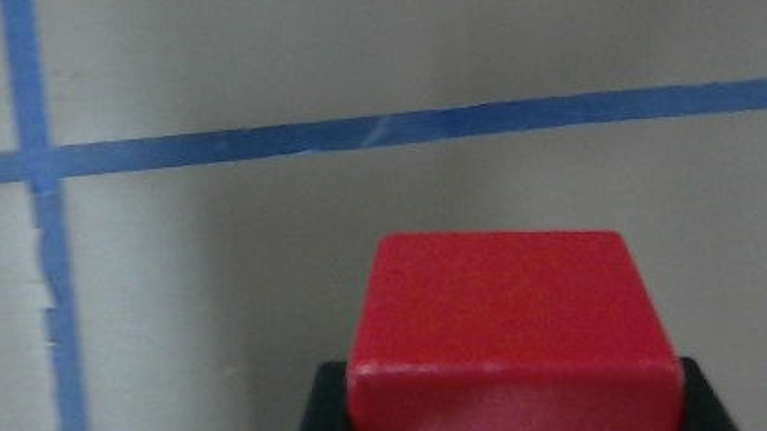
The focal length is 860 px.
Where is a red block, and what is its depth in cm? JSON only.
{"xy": [515, 378], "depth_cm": 12.9}
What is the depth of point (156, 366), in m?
0.275
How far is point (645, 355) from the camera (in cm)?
13.0
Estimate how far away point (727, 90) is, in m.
0.273
